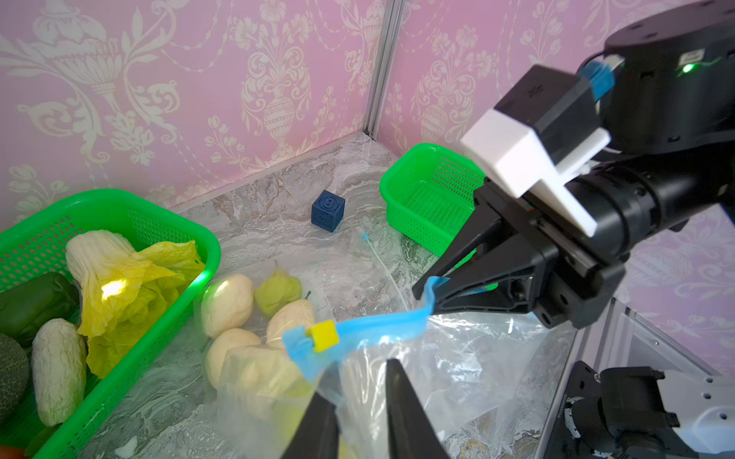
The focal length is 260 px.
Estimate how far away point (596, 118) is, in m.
0.110
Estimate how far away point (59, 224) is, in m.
0.383
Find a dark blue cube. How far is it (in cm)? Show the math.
Pixel: (328, 211)
Edge pixels: (320, 227), (335, 194)
Size in pixels = sqrt((335 - 320)^2 + (227 - 194)^2) = 36 px
Physical size ≈ 7.5 cm
Depth = focal length * physical size / size in pixels = 260 * 7.5 / 36 = 54.2 cm
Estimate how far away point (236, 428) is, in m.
0.332
